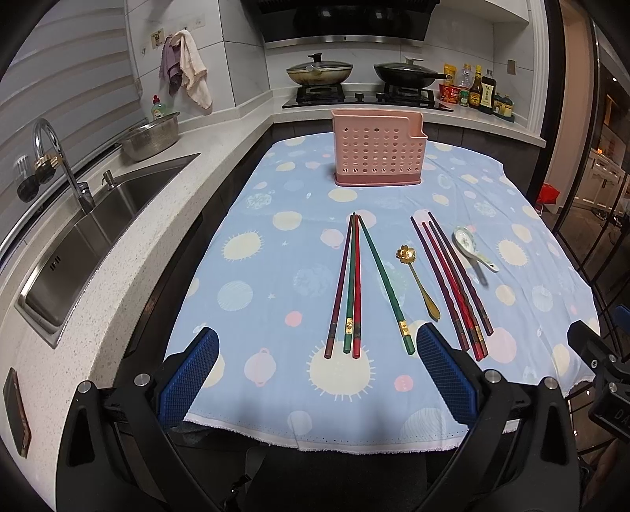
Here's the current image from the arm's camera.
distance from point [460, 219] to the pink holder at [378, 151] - 19.6 cm
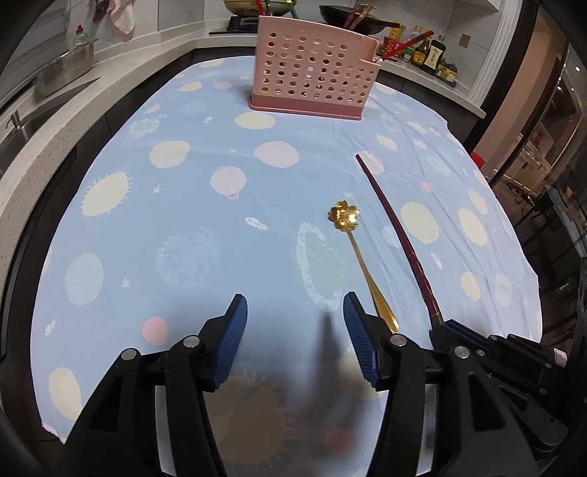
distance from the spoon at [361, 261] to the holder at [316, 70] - 25.6 cm
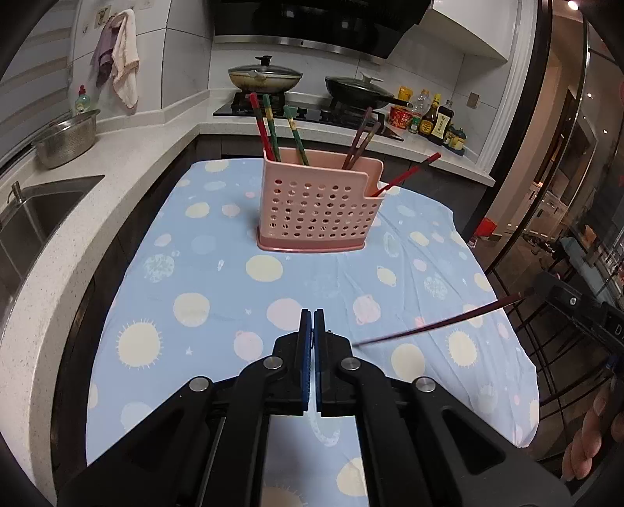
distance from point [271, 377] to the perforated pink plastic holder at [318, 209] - 27.9 cm
